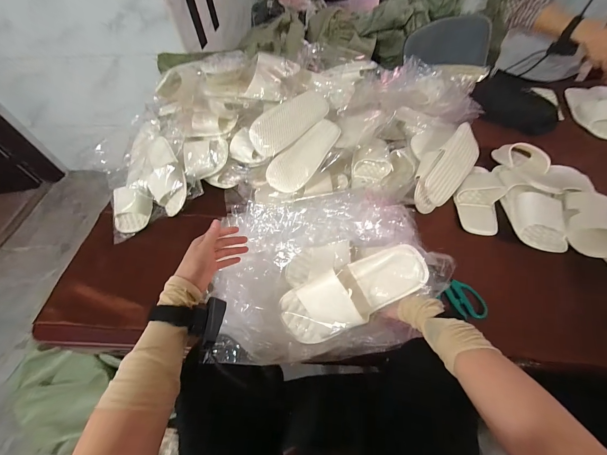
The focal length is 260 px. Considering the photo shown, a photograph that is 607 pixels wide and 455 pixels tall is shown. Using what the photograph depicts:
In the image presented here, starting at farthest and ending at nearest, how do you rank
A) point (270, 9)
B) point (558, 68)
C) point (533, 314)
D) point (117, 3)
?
point (270, 9), point (117, 3), point (558, 68), point (533, 314)

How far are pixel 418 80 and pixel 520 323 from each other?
32.25 inches

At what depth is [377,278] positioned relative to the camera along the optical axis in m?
0.47

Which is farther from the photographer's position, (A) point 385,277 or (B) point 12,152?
(B) point 12,152

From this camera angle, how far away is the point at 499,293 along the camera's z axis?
0.62 m

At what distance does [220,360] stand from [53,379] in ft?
2.55

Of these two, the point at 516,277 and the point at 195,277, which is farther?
the point at 516,277

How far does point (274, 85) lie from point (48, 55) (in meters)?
1.47

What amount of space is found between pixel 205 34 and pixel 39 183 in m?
1.65

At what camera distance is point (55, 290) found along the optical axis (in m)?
0.61

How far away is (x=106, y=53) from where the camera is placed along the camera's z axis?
4.355ft

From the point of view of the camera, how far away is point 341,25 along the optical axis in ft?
6.18

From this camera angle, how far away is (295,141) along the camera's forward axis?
0.66 meters

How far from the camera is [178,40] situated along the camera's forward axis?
1264mm

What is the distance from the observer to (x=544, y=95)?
2.859ft

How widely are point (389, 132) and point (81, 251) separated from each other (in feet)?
2.97

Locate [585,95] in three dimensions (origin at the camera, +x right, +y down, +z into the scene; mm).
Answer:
(931, -436, 871)

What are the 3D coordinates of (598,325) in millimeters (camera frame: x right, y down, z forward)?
(582, 193, 519)

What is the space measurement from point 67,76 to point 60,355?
1.38 m

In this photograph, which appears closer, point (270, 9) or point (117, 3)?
point (117, 3)

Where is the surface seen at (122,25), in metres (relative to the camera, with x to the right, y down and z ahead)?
(-0.860, -0.959, 1.250)

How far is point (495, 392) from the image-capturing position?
0.989 ft

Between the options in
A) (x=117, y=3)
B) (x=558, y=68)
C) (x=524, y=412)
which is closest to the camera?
(x=524, y=412)
